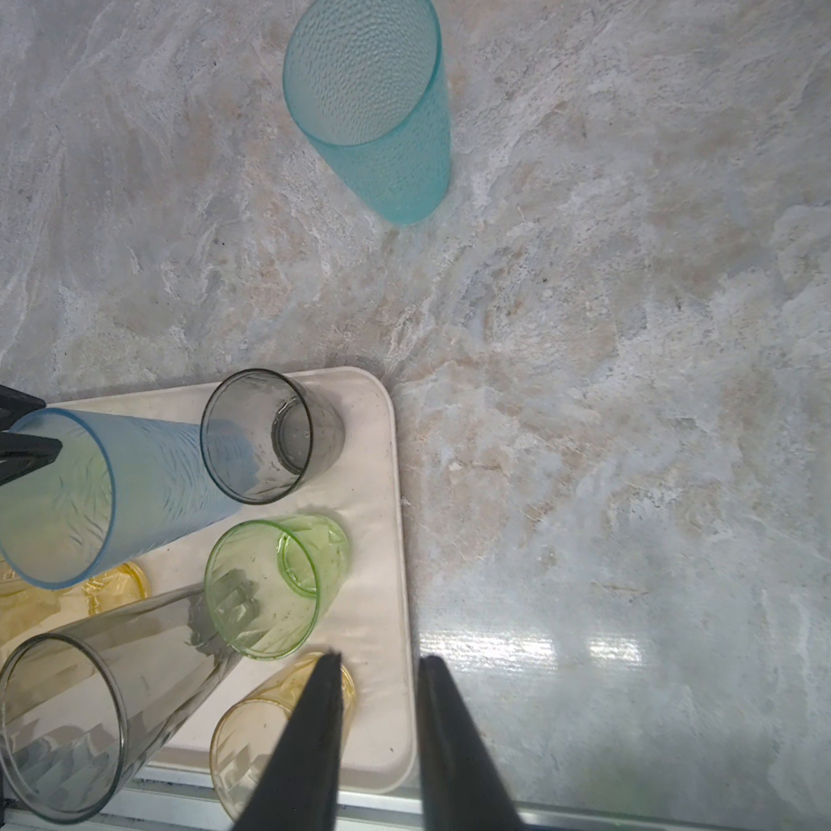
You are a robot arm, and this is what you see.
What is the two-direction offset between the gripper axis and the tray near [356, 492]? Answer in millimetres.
Left by 23 mm, down by 107 mm
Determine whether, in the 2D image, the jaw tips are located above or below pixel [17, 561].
Below
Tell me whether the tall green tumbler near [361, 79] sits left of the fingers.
Yep
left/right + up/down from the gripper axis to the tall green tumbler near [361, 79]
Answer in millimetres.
Left by 14 mm, up by 123 mm
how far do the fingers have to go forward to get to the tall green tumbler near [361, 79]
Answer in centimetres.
Roughly 20.4 cm
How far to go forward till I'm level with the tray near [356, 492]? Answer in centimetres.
Roughly 21.4 cm
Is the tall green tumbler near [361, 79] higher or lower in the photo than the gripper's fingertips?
Higher
